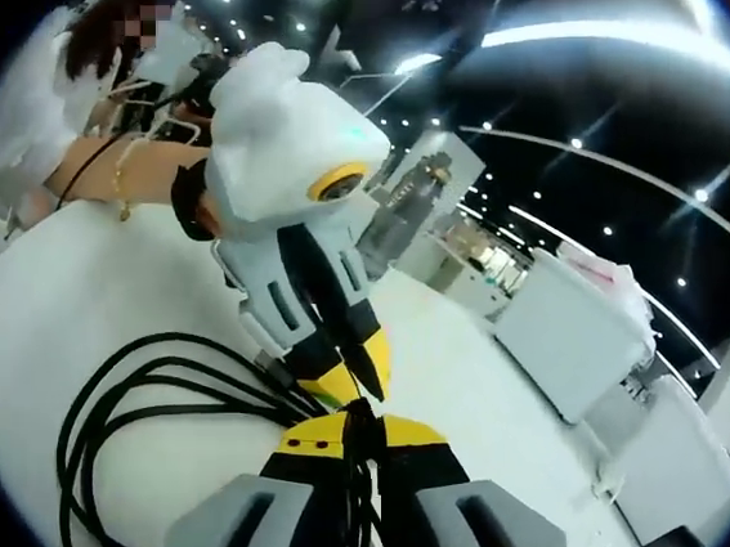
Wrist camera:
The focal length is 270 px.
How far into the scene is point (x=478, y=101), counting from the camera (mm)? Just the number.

3234

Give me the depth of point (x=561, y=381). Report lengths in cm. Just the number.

47.2

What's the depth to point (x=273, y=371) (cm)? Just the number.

16.0

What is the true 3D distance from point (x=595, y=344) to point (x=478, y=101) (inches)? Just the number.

161.8

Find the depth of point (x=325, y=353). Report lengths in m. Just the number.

0.142

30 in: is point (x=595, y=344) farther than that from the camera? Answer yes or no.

No.

